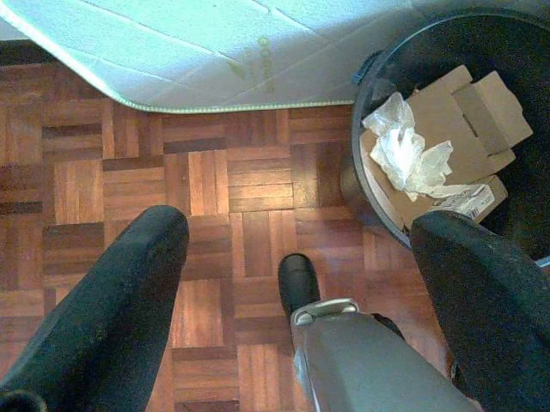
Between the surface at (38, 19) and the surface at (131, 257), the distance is 42.4 centimeters.
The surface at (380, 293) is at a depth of 63.1 centimeters.
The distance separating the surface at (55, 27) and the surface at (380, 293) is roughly 61.7 centimeters.
